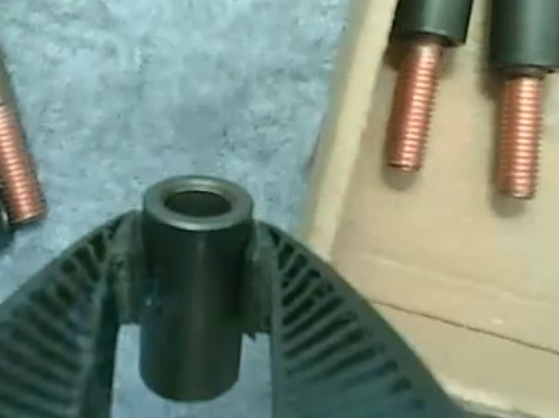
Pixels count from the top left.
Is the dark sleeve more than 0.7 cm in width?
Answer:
yes
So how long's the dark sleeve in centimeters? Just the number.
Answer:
3.8
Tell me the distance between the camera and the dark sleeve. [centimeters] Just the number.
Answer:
11.1
